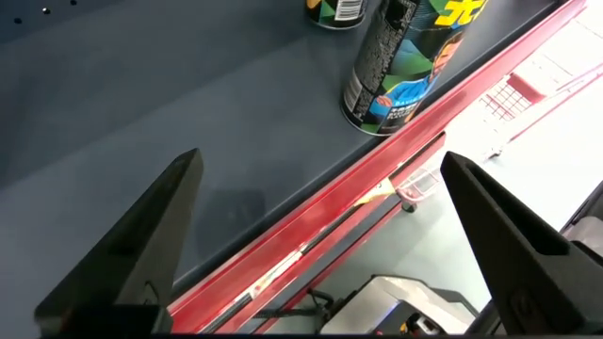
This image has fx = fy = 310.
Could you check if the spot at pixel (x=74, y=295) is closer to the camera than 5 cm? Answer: No
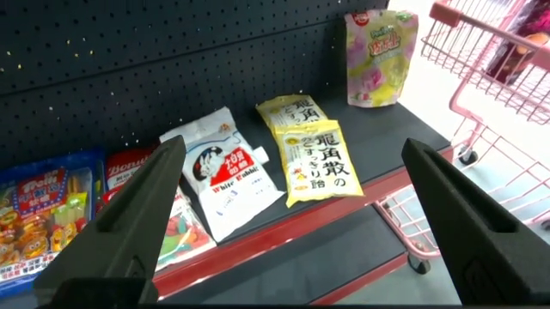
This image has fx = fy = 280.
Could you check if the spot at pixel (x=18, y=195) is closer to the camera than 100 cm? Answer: Yes
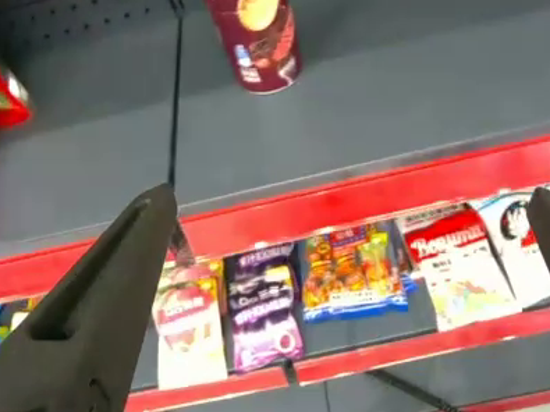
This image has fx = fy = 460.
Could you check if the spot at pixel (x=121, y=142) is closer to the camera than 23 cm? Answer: No
